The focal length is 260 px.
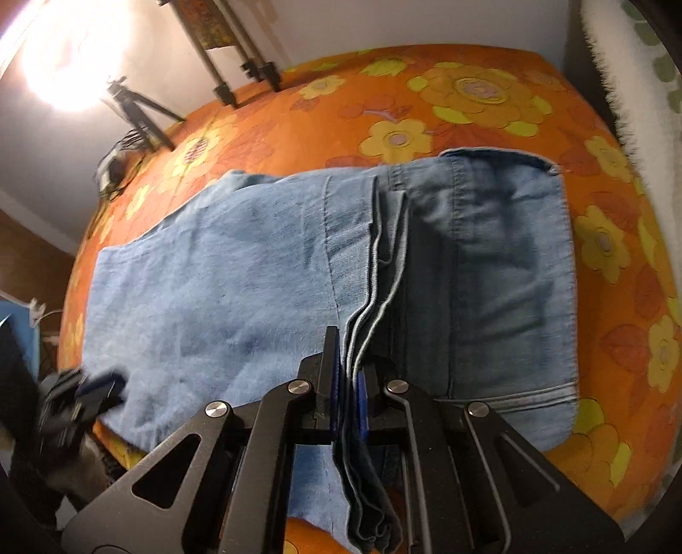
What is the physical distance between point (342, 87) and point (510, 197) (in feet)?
0.880

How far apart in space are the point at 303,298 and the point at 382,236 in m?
0.059

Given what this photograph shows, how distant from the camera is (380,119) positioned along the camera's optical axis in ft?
0.796

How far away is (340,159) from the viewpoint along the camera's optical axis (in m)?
0.234

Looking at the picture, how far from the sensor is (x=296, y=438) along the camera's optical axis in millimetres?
67

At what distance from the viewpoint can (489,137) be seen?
20.0 cm

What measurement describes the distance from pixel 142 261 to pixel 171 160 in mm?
224

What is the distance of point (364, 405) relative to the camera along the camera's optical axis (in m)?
0.074

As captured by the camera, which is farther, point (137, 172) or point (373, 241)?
point (137, 172)

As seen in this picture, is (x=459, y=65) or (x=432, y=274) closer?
(x=432, y=274)

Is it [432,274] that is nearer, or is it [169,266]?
[432,274]

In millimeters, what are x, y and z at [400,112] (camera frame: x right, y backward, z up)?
(62, -240, 173)

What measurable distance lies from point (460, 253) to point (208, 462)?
6.08 inches

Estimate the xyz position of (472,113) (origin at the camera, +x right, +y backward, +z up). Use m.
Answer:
(0.137, -0.216, 0.171)

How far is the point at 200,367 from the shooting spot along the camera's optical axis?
174 millimetres

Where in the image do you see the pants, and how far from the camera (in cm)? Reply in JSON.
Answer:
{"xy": [265, 273], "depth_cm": 17.4}

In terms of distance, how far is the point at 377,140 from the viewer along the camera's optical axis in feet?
0.759

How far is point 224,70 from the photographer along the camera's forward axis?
0.361 m

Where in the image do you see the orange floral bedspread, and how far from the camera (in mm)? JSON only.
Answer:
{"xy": [469, 94], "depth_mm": 227}
